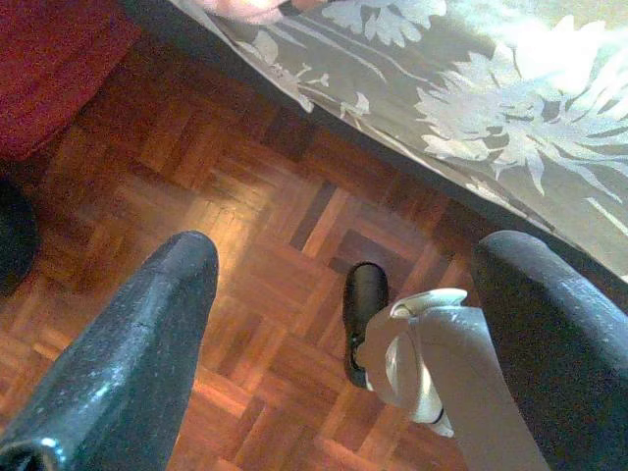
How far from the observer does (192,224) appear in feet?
2.165

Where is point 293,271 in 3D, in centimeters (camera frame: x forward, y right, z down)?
(65.6, -3.8, 5.6)

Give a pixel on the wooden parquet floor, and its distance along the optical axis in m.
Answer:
(197, 187), 0.659 m

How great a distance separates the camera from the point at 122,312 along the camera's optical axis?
6.4cm

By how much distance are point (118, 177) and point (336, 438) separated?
56.6 centimetres

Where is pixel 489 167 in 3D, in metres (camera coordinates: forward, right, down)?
(0.392, 0.171, -0.069)

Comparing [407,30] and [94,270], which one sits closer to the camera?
[407,30]

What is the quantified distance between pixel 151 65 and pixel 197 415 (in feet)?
1.936

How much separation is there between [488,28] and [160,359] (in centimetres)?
27.2

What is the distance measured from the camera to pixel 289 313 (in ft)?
2.156

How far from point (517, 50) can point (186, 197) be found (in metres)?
0.537

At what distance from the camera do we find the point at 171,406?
0.229ft

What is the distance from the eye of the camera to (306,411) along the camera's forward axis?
65.8 cm

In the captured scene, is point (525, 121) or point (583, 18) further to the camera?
point (525, 121)

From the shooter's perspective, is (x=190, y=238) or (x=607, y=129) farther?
(x=607, y=129)

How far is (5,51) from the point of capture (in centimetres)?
45.4

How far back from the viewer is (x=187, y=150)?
65.9 centimetres

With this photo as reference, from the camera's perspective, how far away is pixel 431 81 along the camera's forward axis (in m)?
0.317
